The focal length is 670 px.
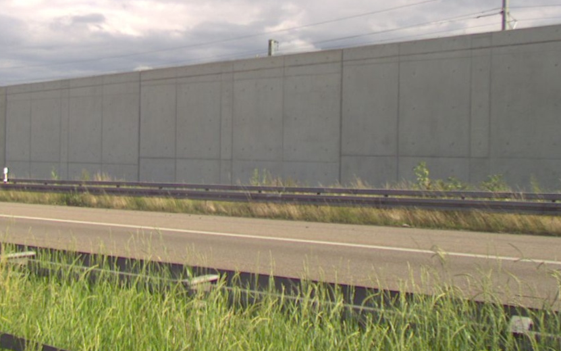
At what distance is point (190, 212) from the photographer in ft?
71.7

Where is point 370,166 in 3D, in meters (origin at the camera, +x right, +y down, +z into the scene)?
(3.15, -0.34, 25.85)

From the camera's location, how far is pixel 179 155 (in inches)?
1178

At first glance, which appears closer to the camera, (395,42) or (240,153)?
(395,42)

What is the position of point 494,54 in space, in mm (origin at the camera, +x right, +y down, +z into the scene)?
(6847, -3877, 23824)

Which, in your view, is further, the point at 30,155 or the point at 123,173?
the point at 30,155

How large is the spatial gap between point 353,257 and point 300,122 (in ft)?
51.4

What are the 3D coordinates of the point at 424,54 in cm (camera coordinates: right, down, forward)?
(491, -413, 2485)

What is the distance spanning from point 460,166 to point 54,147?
20069mm

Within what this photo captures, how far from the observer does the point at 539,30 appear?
23.2 metres

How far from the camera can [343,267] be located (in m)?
10.6

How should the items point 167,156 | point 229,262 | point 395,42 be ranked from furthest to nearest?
point 167,156
point 395,42
point 229,262

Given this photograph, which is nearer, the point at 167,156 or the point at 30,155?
the point at 167,156

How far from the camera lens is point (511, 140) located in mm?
23640

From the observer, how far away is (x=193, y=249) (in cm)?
1233

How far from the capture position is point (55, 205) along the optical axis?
25.0 m

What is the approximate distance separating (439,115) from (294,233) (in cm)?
1058

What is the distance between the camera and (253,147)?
28131 millimetres

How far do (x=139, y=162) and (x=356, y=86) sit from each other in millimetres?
10882

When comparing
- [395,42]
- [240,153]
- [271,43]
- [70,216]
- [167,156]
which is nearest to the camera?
[70,216]

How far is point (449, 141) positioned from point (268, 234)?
11027mm

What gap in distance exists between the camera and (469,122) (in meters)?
24.2

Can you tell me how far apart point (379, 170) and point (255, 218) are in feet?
22.1
